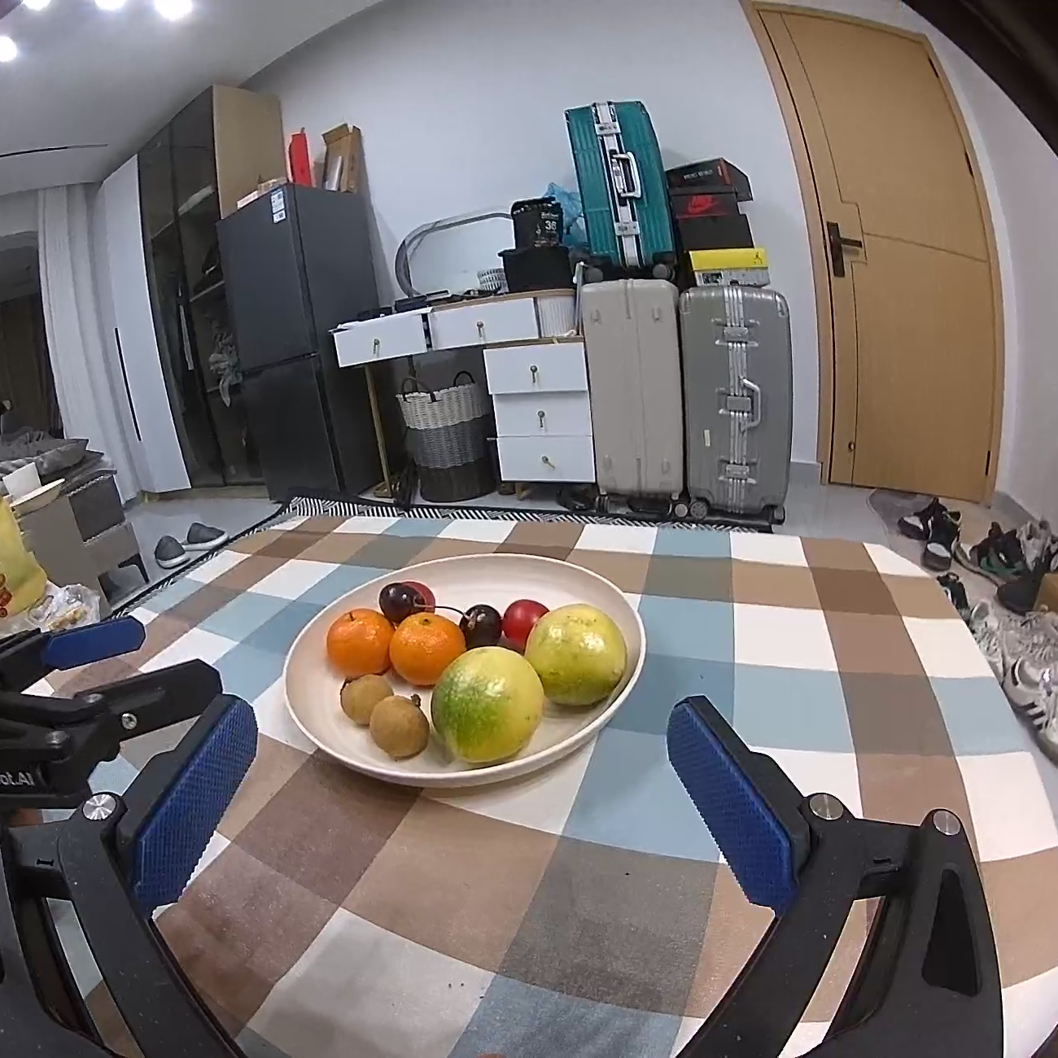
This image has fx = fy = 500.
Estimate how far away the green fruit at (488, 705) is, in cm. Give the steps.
Physical size ≈ 4.9 cm
Endpoints: (443, 742), (534, 668)
Size in pixels = √((534 − 443)² + (742 − 668)²) = 117 px
Depth = focal length × physical size / size in pixels = 500 × 4.9 / 117 = 20.9 cm
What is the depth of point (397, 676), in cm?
28.2
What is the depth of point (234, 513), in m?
2.43
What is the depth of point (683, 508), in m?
1.56
